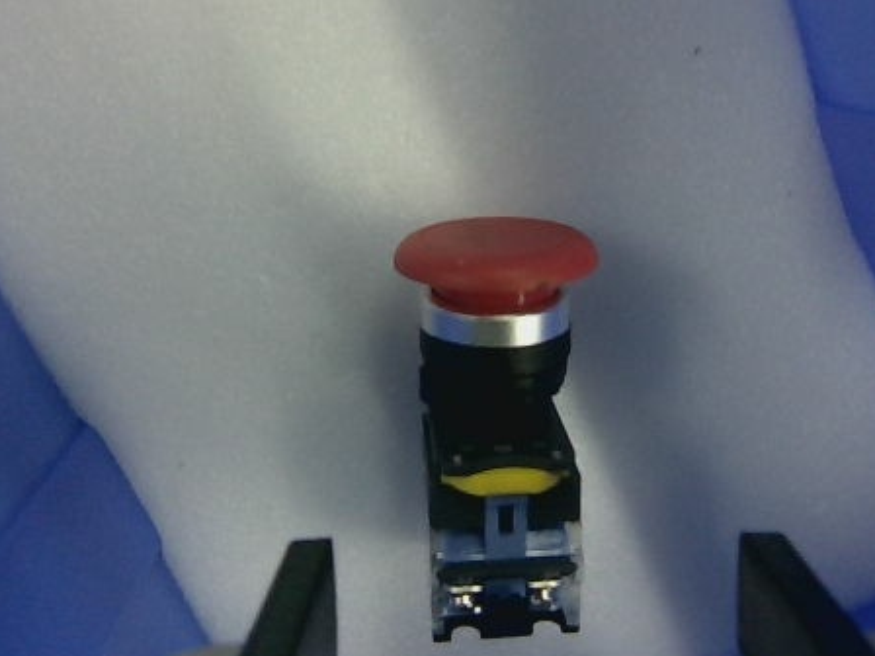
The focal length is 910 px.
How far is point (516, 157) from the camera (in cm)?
19.1
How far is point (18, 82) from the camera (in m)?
0.180
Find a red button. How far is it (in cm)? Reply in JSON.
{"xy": [497, 366], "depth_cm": 16.8}
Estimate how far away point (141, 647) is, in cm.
18.5
